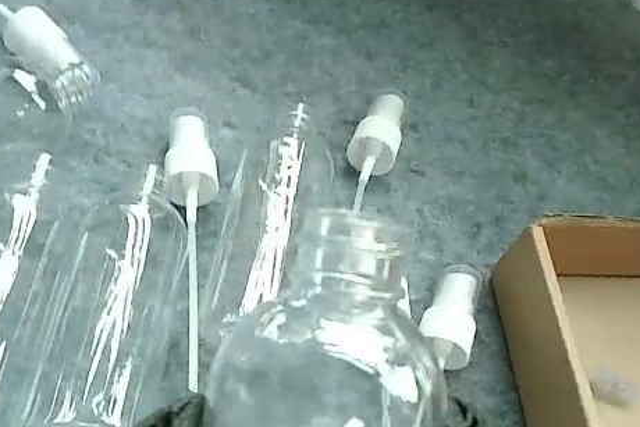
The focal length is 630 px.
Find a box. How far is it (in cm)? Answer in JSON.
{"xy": [612, 294], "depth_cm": 28.9}
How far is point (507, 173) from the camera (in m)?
0.315
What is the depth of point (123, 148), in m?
0.282
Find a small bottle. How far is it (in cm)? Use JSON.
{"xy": [105, 363], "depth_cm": 23.8}
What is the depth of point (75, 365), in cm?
23.5
